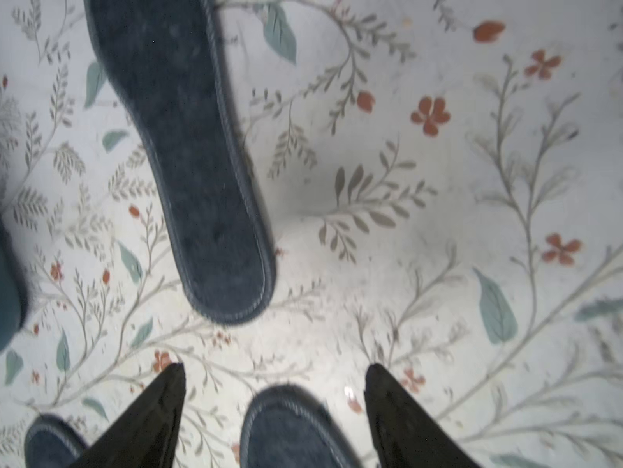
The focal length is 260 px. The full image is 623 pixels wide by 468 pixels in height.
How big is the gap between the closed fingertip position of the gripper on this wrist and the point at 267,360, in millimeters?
65

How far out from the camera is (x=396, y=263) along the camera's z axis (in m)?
0.142

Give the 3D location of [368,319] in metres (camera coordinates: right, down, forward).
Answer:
(0.029, 0.042, 0.146)

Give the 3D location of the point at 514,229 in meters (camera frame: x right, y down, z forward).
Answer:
(0.092, -0.002, 0.134)

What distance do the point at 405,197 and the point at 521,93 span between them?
0.206ft

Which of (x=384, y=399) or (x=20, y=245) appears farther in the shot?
(x=20, y=245)

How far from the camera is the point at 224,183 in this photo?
0.477 ft

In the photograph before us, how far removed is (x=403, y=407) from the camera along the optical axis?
76mm

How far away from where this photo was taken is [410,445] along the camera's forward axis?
2.77 inches

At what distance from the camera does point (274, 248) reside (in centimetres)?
14.9

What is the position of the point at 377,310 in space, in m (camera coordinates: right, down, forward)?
(0.034, 0.037, 0.145)

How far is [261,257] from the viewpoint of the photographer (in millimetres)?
147

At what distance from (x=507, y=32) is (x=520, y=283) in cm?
10.6

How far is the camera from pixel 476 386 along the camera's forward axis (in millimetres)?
141

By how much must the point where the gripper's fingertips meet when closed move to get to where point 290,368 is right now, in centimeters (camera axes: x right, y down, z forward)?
(-0.1, 2.4, 5.8)

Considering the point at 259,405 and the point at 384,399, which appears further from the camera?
the point at 259,405

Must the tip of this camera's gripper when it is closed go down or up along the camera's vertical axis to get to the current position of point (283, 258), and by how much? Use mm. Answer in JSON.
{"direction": "up", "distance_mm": 36}

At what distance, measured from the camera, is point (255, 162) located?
14.7 centimetres

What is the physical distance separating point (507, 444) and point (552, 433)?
19mm

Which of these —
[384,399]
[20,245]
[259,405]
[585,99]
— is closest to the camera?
[384,399]

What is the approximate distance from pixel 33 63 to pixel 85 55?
0.049 m

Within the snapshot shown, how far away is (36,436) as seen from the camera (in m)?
0.180

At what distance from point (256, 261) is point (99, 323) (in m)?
0.131

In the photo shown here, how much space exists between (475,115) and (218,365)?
0.618ft

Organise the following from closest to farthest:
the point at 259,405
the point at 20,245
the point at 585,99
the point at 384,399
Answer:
the point at 384,399
the point at 585,99
the point at 259,405
the point at 20,245

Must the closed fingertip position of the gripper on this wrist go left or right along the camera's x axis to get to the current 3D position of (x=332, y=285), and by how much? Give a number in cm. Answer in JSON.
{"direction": "right", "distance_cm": 2.3}

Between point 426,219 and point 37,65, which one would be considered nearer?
point 426,219
